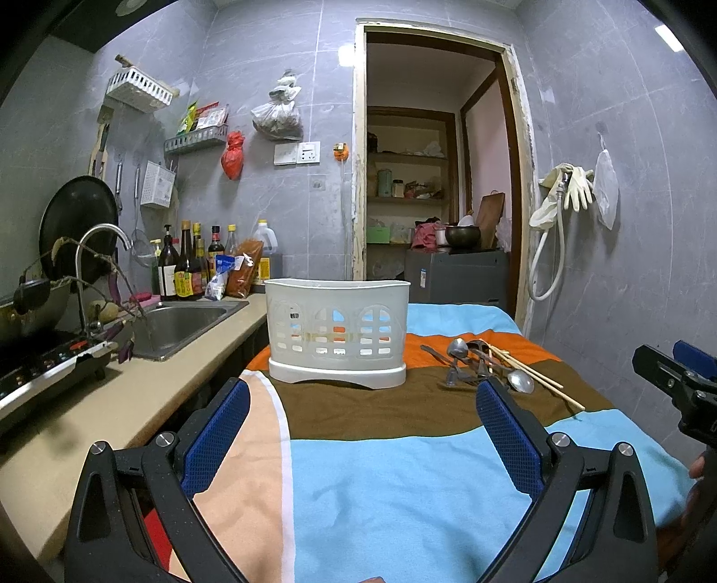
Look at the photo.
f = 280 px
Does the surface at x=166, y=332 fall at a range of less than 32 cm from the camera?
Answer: nope
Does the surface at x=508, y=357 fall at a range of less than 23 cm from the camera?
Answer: nope
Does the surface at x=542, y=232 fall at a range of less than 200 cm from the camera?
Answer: yep
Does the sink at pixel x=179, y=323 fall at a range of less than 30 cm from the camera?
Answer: nope
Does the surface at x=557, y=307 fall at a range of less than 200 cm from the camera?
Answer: yep
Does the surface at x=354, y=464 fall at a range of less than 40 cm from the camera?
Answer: yep
